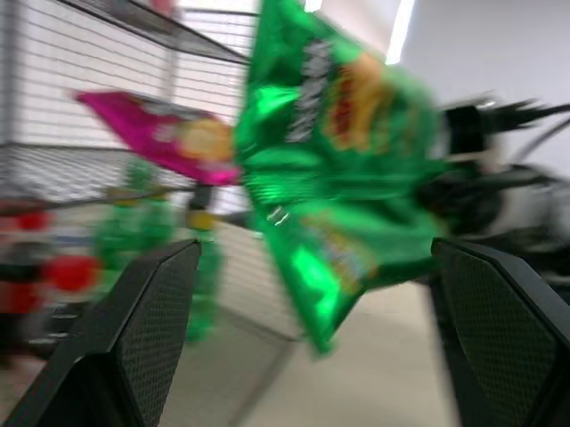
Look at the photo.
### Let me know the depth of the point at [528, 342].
Somewhere near 6.3cm.

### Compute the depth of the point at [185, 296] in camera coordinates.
About 8.8cm.

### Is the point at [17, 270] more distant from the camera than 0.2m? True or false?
true

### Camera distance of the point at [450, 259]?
9.4cm, roughly.

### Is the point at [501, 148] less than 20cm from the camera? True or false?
false

